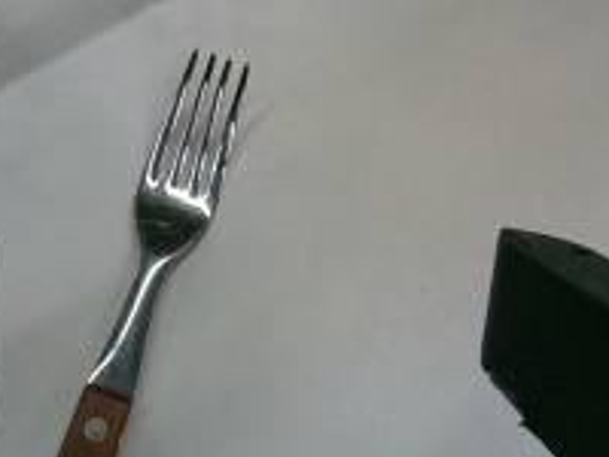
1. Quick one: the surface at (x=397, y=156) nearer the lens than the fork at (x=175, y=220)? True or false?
false
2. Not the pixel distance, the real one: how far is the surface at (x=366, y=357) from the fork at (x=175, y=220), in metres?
0.068 m
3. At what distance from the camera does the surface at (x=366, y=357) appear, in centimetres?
19.5 cm
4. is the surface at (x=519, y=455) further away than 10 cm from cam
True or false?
true
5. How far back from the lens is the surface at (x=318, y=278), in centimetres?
20.1 cm
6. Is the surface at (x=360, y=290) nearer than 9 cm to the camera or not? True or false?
false
